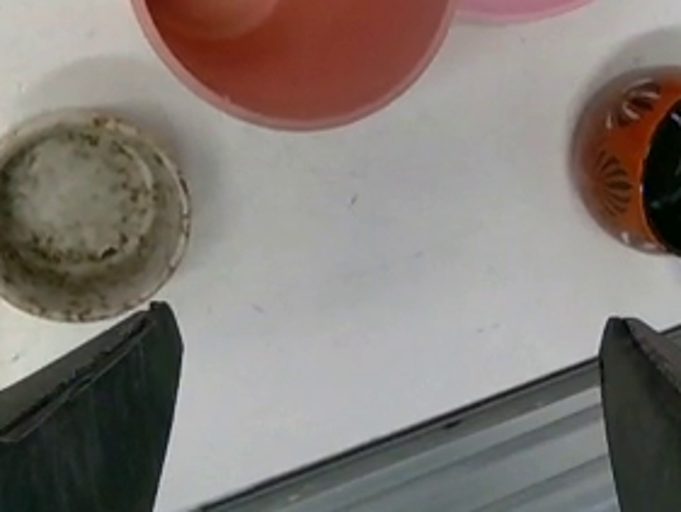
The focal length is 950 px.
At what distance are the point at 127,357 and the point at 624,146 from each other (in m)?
0.292

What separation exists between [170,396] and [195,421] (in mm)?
257

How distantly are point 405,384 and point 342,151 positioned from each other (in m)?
0.112

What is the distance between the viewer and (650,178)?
41.6 cm

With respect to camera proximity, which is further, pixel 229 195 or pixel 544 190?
pixel 544 190

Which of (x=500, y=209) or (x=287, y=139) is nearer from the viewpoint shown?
(x=287, y=139)

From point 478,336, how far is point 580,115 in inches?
4.35

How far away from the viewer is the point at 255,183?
0.383m

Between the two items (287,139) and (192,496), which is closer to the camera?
(287,139)

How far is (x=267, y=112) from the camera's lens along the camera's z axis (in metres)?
0.248

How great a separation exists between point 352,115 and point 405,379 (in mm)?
201

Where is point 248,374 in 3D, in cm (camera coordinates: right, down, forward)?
(-3.8, 4.9, 40.5)

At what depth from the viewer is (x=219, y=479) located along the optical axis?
0.414m

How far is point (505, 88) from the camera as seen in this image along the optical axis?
40.5 cm

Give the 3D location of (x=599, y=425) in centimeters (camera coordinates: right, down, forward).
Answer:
(13.0, 8.5, 46.9)

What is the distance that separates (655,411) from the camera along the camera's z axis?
115mm

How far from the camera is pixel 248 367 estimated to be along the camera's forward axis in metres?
0.404

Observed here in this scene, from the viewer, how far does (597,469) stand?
1.560 feet

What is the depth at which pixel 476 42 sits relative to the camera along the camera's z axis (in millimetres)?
395

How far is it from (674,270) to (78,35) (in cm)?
29.6

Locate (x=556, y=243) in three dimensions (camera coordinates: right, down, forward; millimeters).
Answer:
(100, -6, 434)
